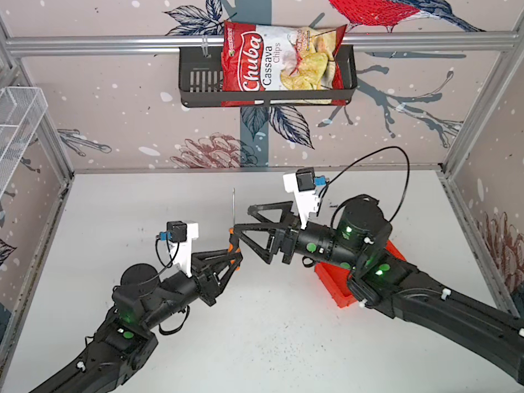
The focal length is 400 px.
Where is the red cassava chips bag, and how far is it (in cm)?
(272, 59), 88.8 cm
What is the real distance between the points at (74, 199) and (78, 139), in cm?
17.9
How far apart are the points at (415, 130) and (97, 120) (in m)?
0.916
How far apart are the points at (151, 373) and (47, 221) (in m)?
0.582
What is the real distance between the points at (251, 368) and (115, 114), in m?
0.757
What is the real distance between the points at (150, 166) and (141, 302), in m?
0.741
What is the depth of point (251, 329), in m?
0.912
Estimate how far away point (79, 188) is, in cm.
122.4
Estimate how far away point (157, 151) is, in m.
1.230
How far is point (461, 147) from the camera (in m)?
1.192
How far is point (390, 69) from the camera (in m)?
1.030
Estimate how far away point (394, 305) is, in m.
0.576
